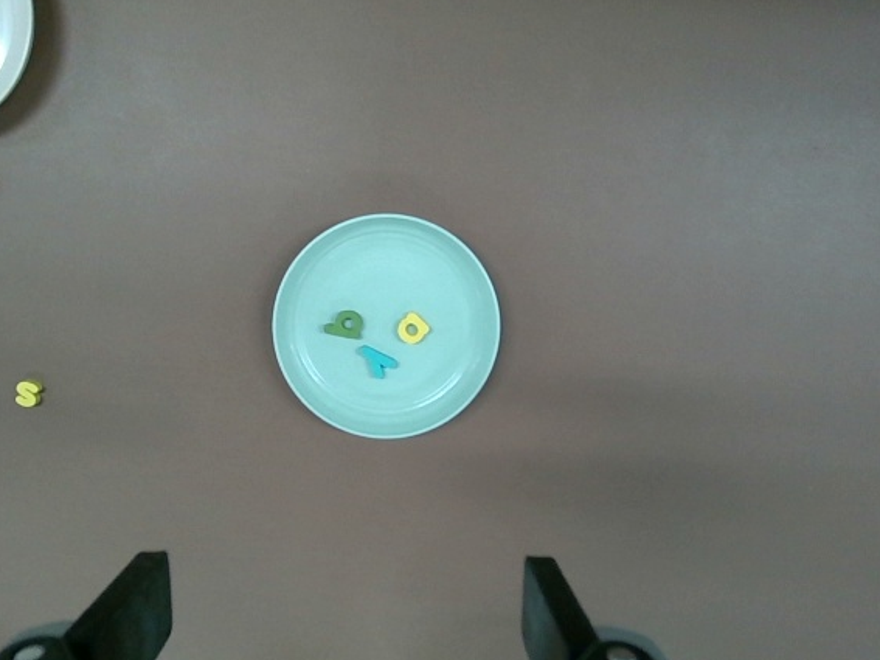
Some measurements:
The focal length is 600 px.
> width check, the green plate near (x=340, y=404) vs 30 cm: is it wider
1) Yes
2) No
2)
